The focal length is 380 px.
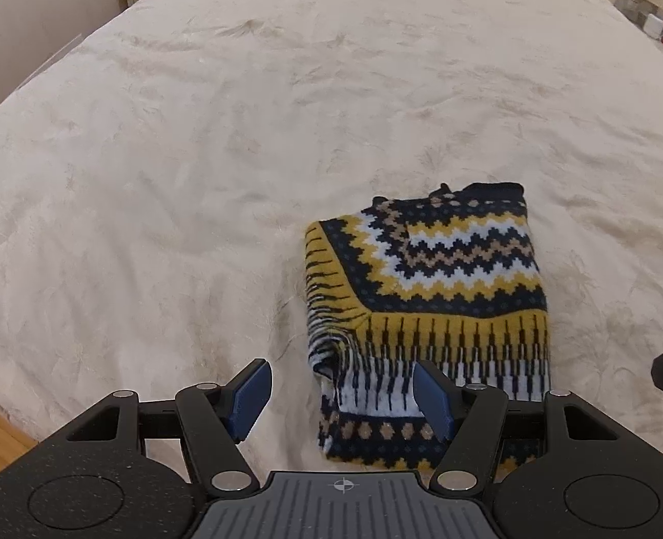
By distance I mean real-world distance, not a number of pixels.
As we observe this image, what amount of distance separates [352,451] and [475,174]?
319 millimetres

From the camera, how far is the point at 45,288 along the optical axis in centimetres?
33.2

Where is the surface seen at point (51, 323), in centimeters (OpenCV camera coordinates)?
(-29.2, 5.3, 31.6)

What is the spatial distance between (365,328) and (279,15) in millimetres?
592

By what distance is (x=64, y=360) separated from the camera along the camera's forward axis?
11.87 inches

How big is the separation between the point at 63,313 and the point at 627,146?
2.499ft

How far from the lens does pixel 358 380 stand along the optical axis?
0.831 feet

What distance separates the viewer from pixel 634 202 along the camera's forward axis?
0.38 meters

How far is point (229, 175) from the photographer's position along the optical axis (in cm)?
39.8

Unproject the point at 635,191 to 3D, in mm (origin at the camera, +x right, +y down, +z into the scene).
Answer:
(405, -109, 385)

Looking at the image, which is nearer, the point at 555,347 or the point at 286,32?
the point at 555,347

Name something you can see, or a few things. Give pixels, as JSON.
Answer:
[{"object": "small knitted garment", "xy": [429, 297]}]

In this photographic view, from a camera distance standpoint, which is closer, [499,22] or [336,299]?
[336,299]

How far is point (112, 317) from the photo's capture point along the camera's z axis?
32.6 centimetres

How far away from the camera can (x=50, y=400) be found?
280 mm

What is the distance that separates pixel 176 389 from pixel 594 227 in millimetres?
464

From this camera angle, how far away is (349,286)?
0.30m

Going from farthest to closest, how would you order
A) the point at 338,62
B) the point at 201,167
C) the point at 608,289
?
the point at 338,62 → the point at 201,167 → the point at 608,289
